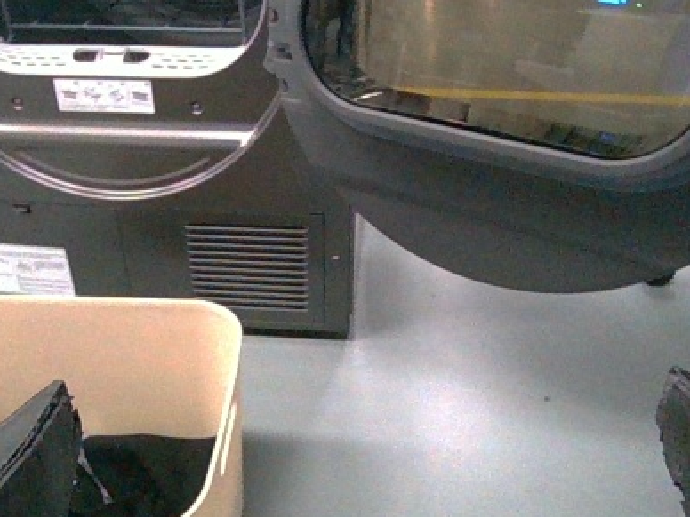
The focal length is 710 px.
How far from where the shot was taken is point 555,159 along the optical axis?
562mm

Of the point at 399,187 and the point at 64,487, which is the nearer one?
the point at 64,487

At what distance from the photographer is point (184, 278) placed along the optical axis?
923 millimetres

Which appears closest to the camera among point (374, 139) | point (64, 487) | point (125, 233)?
point (64, 487)

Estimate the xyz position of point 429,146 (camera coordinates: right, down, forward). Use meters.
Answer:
(0.072, -0.097, 0.612)

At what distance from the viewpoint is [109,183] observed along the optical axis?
2.822ft

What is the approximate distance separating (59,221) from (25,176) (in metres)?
0.071

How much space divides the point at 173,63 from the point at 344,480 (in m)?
0.510

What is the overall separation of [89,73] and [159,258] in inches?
9.80

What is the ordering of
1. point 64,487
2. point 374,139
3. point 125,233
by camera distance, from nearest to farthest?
point 64,487 → point 374,139 → point 125,233

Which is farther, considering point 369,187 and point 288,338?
point 288,338

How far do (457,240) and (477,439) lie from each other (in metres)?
0.276

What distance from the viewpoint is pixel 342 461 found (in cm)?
80.2

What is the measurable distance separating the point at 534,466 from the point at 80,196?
2.048 ft

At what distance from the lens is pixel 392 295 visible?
1.077 meters

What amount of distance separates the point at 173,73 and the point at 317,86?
0.788 feet

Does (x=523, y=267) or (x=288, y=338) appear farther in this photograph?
(x=288, y=338)

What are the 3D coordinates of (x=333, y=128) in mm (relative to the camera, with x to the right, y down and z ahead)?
(-11, -123, 669)

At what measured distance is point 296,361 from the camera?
0.946m

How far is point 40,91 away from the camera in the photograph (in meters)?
0.806

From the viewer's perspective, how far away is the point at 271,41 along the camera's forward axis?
676 mm

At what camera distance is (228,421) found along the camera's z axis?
0.541m

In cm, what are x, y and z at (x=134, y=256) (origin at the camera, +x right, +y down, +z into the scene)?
(-27.5, -0.2, 90.8)
